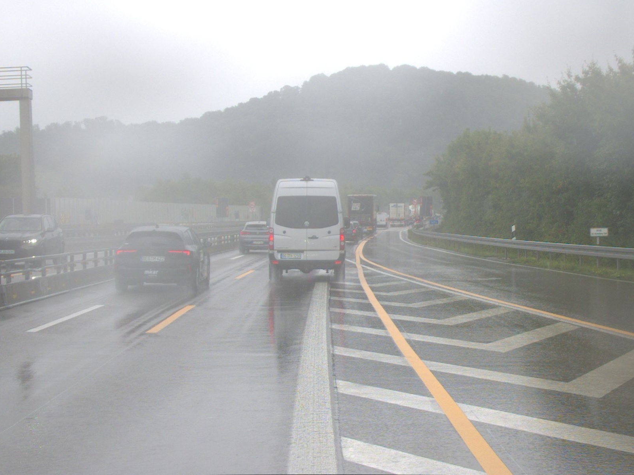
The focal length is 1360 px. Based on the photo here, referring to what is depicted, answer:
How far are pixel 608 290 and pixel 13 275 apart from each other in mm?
22300

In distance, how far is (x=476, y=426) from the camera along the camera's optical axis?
1010 centimetres

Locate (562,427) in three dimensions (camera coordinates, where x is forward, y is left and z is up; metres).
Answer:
(10.23, -1.85, -1.42)

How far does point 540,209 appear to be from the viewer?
67.9 m

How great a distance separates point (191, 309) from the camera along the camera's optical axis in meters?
23.1

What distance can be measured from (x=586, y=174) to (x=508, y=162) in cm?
1950

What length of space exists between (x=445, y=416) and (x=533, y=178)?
179 feet

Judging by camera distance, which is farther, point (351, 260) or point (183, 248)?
point (351, 260)

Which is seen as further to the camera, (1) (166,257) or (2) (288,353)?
(2) (288,353)

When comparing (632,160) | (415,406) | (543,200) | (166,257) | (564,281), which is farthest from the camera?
(543,200)

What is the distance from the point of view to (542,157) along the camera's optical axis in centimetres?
6967

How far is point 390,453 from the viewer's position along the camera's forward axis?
890cm

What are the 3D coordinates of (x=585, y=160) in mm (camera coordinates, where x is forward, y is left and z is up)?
(55984, -11072, 3144)

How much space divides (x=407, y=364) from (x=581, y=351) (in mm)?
27034

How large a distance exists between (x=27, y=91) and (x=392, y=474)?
57558 millimetres

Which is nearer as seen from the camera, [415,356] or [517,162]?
[415,356]

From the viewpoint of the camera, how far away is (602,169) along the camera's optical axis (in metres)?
54.4

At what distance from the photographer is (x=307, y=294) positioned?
33.8 m

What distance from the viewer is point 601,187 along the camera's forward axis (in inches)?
2156

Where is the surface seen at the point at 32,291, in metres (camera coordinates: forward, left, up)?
(24.33, 5.10, -0.97)

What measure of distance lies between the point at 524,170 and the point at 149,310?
159 feet

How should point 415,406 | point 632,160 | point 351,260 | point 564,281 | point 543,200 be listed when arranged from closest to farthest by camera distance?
point 415,406 < point 351,260 < point 564,281 < point 632,160 < point 543,200

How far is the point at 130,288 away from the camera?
2840 centimetres
